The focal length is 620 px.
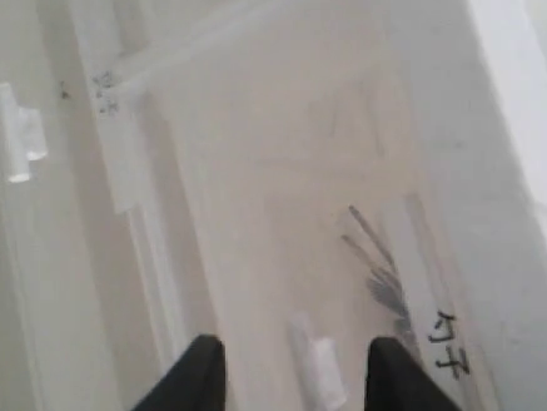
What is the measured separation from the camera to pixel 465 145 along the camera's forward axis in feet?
0.410

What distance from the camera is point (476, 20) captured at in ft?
0.416

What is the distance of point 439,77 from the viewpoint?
12.8 centimetres

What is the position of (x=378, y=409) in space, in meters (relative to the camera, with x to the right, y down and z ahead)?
(0.018, 0.034, 0.103)

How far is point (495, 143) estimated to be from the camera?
0.401 feet

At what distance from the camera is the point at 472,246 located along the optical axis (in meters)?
0.123

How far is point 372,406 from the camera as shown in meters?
0.108

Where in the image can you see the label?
(448, 360)

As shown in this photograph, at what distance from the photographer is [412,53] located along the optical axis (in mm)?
132

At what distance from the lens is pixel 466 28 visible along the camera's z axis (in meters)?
0.126
